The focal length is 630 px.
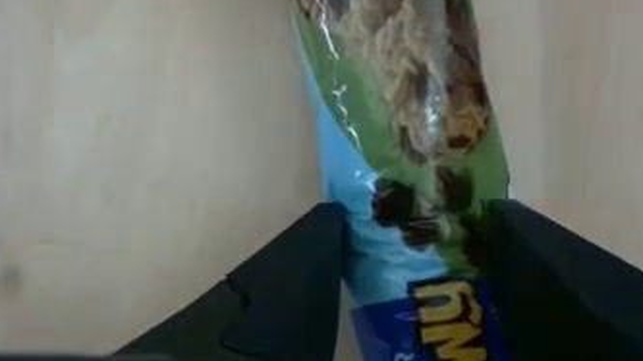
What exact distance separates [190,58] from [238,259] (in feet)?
0.13

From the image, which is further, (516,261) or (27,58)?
(27,58)

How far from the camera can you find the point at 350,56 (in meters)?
0.10

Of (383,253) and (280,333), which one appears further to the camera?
(383,253)

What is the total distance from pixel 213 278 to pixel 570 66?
0.08 meters

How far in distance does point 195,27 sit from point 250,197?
0.03 meters

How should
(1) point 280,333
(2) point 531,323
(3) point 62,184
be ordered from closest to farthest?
(1) point 280,333 < (2) point 531,323 < (3) point 62,184

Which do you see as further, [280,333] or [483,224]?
[483,224]

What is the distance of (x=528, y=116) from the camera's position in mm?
123

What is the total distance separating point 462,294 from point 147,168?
0.195 ft

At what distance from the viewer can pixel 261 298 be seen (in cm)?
7.1

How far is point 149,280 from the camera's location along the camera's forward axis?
0.11 meters

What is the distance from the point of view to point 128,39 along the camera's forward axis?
117mm

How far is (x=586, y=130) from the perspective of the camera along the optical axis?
0.12 m

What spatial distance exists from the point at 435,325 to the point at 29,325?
6.9 cm

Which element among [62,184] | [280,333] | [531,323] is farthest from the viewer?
[62,184]

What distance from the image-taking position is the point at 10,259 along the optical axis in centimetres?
11.2

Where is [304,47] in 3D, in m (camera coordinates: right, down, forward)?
(-0.003, -0.023, 0.105)

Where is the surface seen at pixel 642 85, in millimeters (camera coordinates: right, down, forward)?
(67, -20, 127)

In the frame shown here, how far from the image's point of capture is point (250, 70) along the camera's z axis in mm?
118

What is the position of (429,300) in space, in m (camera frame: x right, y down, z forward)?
(0.016, 0.018, 0.096)

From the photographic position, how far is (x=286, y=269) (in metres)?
0.08

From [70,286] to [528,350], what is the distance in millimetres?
76
